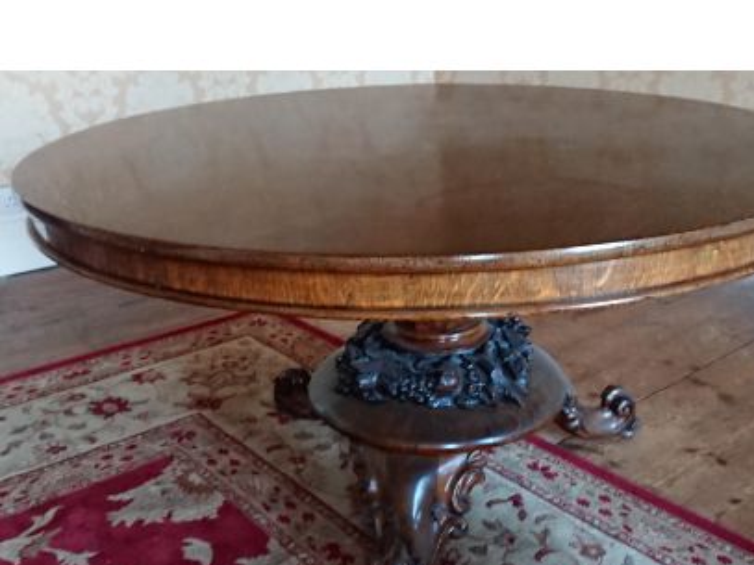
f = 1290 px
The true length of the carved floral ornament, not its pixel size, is 1.2 ft.
